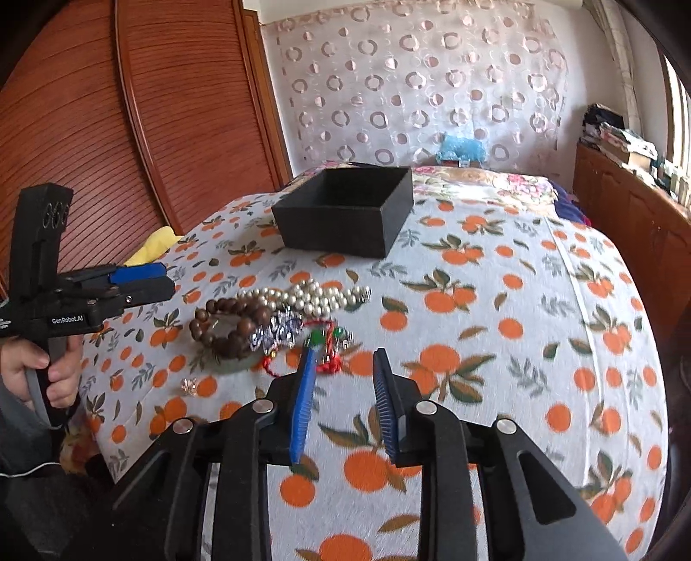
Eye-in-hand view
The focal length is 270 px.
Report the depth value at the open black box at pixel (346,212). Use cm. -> I'd say 24.2 centimeters.
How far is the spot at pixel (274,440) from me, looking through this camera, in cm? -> The spot at pixel (274,440) sits about 6.7 centimeters away.
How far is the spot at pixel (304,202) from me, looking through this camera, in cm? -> Depth: 32.5 centimeters.
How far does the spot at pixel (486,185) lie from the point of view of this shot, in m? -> 1.085 meters from the camera.
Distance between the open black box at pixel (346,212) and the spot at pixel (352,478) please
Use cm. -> That's roughly 21.6 centimeters.
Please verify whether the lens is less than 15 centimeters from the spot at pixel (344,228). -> no
